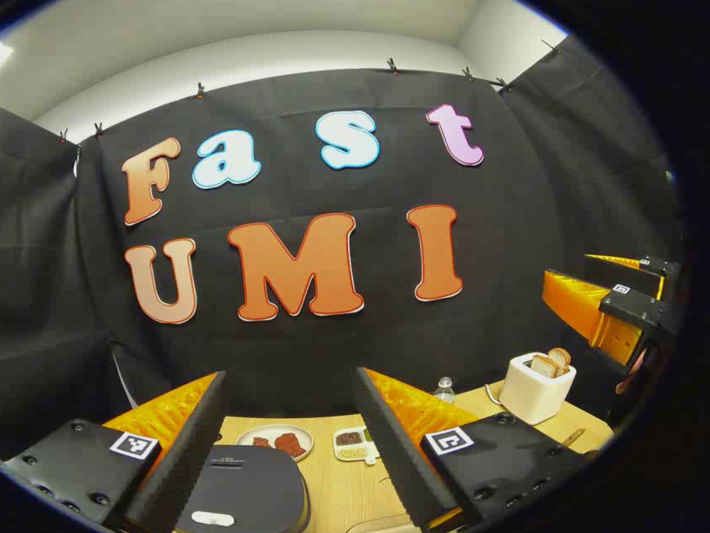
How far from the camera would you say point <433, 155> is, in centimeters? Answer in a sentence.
Point <433, 155> is at a depth of 77.5 centimeters.
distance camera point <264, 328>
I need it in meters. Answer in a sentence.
From the viewpoint of this photo, point <264, 328> is 0.740 meters away.
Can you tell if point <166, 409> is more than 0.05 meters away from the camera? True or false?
true
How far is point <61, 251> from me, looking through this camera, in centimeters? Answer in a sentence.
Relative to the camera, point <61, 251> sits at a depth of 52.5 centimeters.
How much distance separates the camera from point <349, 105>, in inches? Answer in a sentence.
Looking through the camera, point <349, 105> is about 29.9 inches away.
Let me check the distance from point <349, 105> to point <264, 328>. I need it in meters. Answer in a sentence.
Point <349, 105> and point <264, 328> are 0.874 meters apart.
